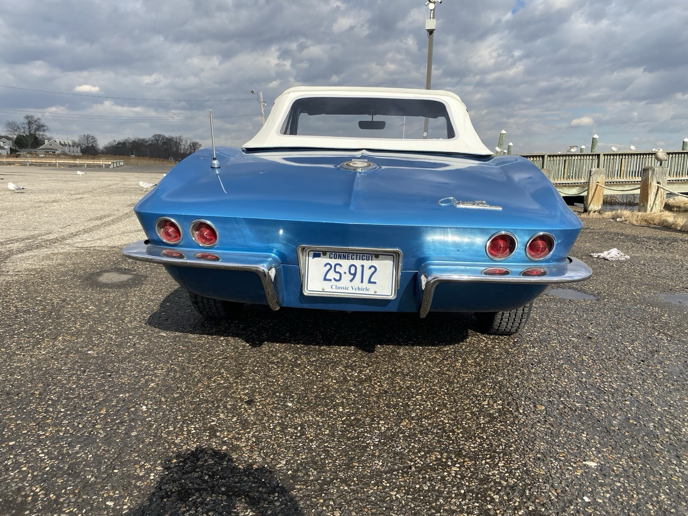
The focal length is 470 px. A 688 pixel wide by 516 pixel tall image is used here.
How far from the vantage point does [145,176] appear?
24375mm

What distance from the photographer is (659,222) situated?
29.3 feet

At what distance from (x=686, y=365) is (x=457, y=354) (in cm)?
132

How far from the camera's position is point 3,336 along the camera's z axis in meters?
2.91

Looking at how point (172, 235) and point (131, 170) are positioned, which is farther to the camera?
point (131, 170)

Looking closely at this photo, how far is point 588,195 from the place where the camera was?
11.2 meters

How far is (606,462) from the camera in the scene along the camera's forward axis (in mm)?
1796

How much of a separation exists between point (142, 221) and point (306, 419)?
4.07 feet

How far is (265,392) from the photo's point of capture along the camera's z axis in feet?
7.50

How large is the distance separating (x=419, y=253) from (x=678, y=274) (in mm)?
4359

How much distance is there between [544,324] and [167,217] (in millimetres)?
2650

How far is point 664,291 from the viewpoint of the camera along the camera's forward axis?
4.33 m

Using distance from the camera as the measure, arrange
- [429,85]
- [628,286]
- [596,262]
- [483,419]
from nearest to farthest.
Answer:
1. [483,419]
2. [628,286]
3. [596,262]
4. [429,85]

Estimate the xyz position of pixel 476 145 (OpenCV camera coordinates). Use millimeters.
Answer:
(914, -778, 3230)

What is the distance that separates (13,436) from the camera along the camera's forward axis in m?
1.88

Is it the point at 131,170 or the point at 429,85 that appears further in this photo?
the point at 131,170

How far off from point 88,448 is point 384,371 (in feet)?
4.65

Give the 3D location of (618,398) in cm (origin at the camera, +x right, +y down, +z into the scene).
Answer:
(136, 69, 231)

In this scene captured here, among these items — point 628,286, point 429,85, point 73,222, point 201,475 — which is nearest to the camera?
point 201,475

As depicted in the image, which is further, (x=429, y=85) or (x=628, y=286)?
(x=429, y=85)

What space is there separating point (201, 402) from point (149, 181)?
53.9ft

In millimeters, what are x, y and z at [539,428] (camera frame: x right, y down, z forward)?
(851, 741, 2029)

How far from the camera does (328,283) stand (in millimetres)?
2199
